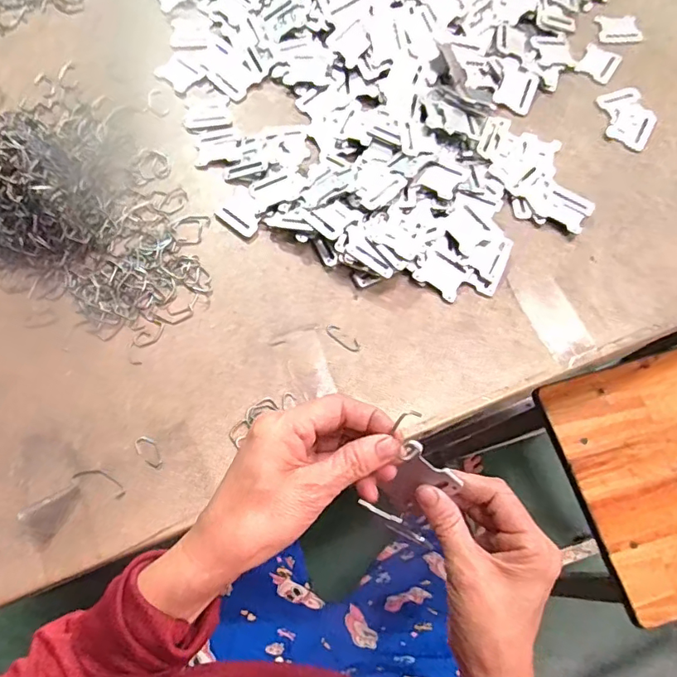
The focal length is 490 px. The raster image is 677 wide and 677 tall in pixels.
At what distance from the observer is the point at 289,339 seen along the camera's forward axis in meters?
0.48

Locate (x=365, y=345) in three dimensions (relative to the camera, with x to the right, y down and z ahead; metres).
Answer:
(0.026, 0.008, 0.483)

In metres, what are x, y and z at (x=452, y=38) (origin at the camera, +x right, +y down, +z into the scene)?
(0.130, -0.346, 0.609)

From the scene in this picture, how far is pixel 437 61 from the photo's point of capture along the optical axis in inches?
23.26

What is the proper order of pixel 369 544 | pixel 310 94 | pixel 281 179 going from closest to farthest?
pixel 281 179 < pixel 310 94 < pixel 369 544

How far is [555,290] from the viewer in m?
0.52

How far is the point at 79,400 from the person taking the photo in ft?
1.45

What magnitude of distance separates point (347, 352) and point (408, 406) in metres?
0.08

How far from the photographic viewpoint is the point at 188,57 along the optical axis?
60.0cm

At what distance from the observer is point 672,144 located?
59.7cm

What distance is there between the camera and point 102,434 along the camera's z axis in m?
0.43

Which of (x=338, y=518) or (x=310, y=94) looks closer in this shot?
(x=310, y=94)

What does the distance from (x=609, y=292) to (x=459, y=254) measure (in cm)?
15.8

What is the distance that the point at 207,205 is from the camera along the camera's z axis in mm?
531

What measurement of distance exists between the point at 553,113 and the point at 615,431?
0.39 meters

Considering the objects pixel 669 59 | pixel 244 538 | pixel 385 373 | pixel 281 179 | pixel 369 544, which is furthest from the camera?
pixel 369 544

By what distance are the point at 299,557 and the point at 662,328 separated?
475 millimetres

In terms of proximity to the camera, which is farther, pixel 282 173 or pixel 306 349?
pixel 282 173

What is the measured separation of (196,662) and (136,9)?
73.7cm

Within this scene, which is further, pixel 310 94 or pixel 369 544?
pixel 369 544

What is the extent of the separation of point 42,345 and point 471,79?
554 millimetres

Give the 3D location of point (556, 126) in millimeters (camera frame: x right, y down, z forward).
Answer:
(245, -238, 594)

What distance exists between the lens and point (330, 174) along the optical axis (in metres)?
0.53
